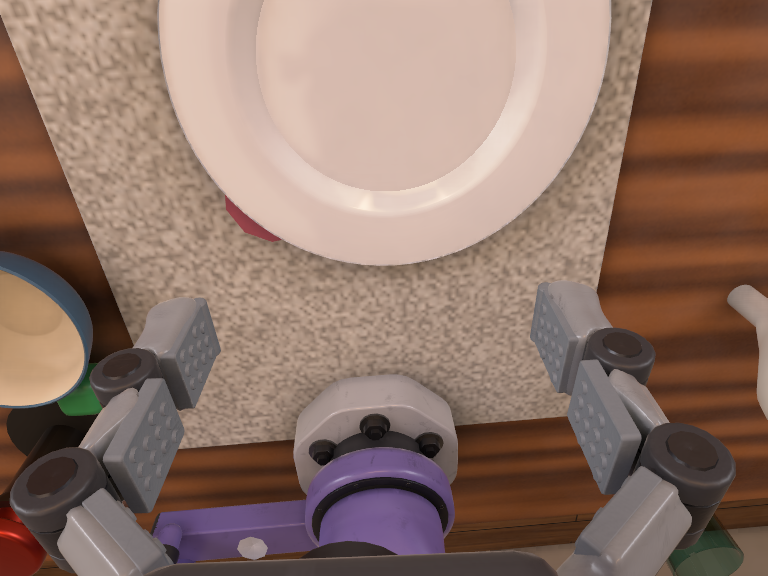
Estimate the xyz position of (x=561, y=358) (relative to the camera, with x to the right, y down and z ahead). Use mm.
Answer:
(40, 16, 112)

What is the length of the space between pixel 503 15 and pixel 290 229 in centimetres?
18.7

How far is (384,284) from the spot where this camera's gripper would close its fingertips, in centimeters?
26.2

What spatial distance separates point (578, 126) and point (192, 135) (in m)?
0.241

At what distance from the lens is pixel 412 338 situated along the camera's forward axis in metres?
0.421

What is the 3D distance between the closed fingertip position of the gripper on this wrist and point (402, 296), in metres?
0.269

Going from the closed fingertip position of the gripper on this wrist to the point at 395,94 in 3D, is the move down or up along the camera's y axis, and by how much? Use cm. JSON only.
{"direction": "up", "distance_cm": 12.8}

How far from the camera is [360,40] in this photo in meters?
0.297

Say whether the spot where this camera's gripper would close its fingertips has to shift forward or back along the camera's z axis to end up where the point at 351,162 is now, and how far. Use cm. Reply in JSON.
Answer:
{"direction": "forward", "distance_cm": 20.5}

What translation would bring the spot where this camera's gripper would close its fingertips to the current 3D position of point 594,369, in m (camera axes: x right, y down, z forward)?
(0.044, 0.009, -0.031)

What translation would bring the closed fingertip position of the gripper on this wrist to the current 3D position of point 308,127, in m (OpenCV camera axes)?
(-0.046, -0.110, 0.191)

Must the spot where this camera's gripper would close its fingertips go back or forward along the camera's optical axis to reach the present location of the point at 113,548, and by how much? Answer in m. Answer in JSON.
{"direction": "back", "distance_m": 0.057}

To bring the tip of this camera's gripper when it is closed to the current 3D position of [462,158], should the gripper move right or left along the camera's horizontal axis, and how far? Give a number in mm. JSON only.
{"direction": "right", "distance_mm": 56}

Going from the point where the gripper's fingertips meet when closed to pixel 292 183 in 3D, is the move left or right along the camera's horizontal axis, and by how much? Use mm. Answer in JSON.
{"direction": "left", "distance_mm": 58}

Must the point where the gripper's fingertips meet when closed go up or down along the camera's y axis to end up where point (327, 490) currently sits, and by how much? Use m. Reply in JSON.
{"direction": "down", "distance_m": 0.145}

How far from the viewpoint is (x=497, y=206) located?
0.345 meters

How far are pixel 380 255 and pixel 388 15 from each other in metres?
0.151

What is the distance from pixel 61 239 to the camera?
366 millimetres

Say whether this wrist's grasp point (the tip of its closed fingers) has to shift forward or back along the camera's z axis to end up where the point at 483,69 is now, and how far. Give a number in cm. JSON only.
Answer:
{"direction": "forward", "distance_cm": 17.9}

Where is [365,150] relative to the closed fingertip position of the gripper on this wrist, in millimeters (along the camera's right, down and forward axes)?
(-9, -98, 201)
